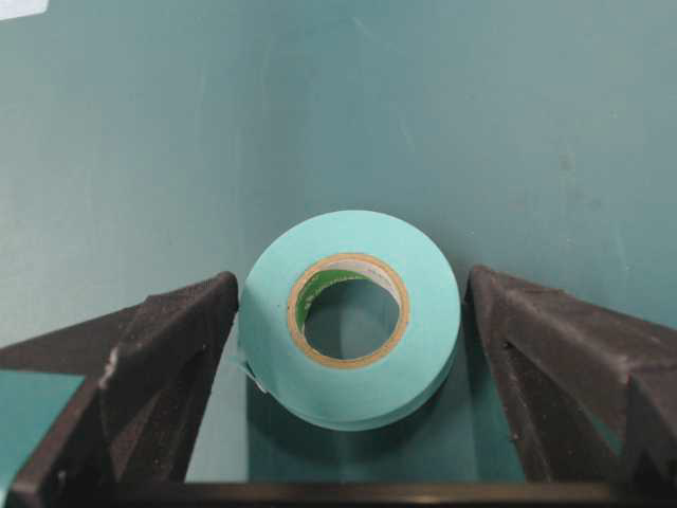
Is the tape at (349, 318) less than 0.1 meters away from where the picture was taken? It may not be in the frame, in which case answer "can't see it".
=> no
